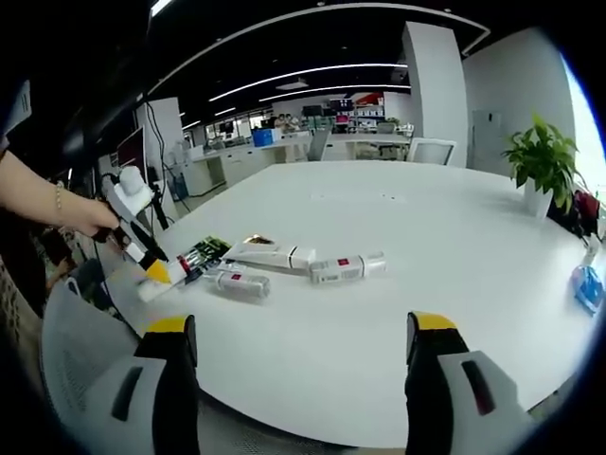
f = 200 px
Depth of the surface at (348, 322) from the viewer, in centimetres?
Roughly 23.2 centimetres from the viewpoint.
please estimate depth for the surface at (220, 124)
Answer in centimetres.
Looks like 484.7 centimetres.
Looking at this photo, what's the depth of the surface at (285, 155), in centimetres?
It's 297.9 centimetres away.
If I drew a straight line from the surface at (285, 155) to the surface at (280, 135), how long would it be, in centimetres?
43.4 centimetres
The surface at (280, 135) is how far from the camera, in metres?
Looks like 3.059 metres.
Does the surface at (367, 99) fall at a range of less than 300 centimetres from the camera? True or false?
false
